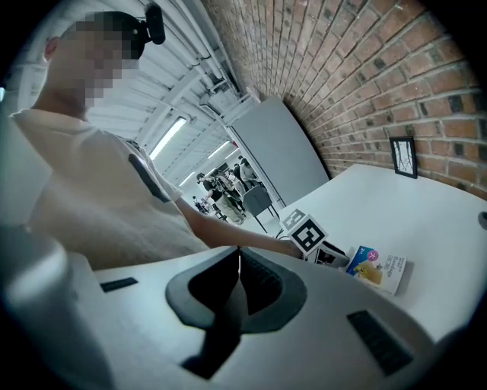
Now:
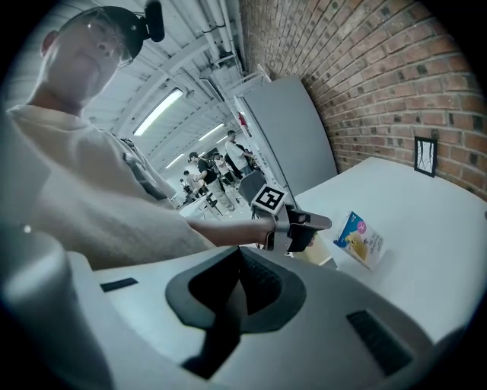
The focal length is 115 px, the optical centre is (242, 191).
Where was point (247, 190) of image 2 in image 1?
[251, 203]
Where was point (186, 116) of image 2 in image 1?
[194, 138]
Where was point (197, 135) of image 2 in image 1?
[206, 153]
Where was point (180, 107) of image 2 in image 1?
[187, 131]
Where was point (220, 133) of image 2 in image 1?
[227, 149]
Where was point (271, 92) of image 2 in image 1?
[255, 117]
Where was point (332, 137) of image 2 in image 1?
[319, 148]
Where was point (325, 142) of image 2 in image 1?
[313, 153]
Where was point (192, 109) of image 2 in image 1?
[198, 131]
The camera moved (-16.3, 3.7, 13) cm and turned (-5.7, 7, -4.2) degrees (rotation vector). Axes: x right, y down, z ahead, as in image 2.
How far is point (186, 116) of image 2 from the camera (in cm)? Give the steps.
In image 1: (194, 138)
Lens distortion: too large to triangulate
Depth ≈ 276.7 cm
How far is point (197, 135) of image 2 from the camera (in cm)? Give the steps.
In image 1: (206, 153)
Lens distortion: too large to triangulate
Depth ≈ 370.8 cm
